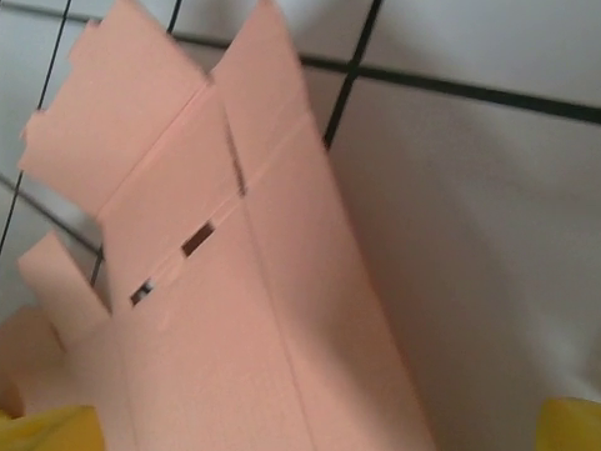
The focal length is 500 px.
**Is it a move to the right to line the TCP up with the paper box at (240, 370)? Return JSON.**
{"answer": false}

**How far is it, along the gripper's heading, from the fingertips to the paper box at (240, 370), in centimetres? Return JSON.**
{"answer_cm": 6}

